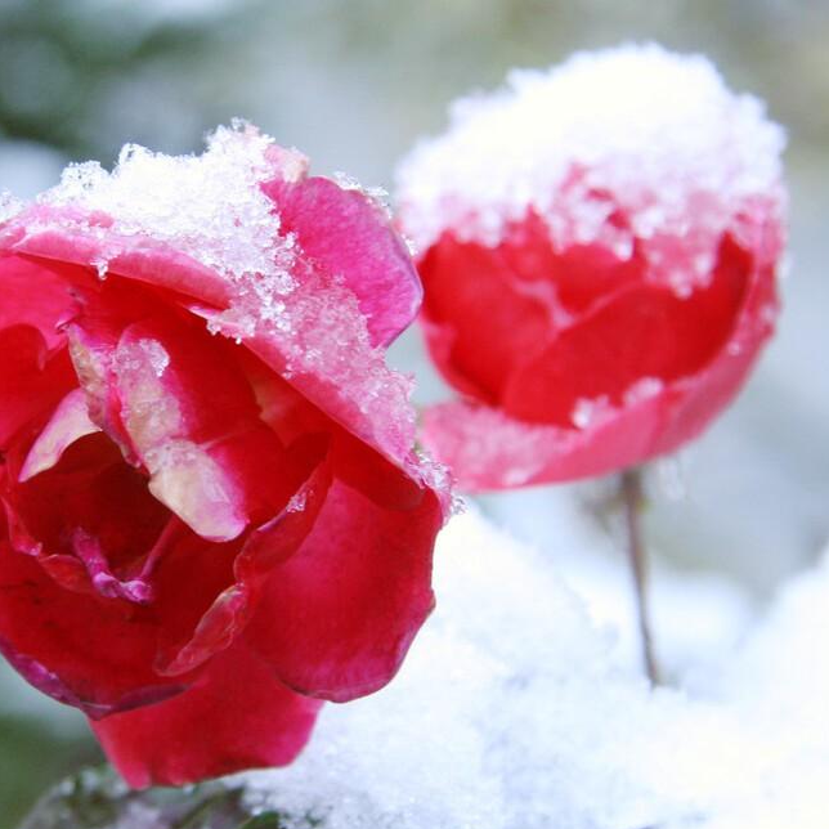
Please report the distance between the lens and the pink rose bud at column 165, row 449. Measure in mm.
202

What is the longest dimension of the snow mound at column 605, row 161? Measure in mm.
48

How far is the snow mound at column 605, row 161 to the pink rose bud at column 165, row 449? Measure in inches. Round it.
3

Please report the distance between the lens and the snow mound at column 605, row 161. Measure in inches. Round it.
10

